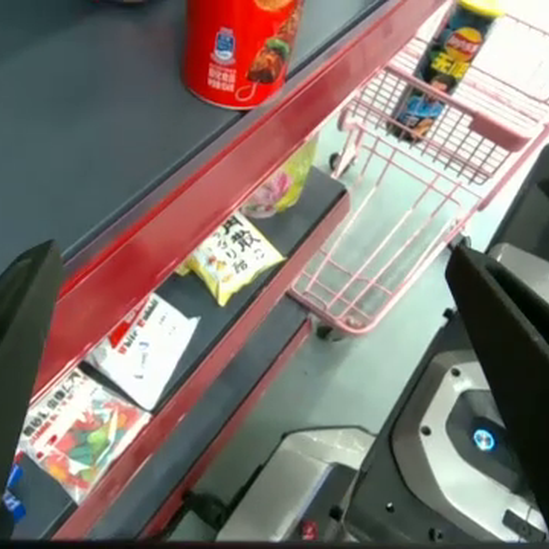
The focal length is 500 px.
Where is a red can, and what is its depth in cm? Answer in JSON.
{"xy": [240, 29], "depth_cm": 27.1}
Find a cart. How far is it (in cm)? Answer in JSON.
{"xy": [389, 253], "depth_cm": 140.2}
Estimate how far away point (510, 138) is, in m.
0.675
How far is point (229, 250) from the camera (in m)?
0.724
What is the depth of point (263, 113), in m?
0.303
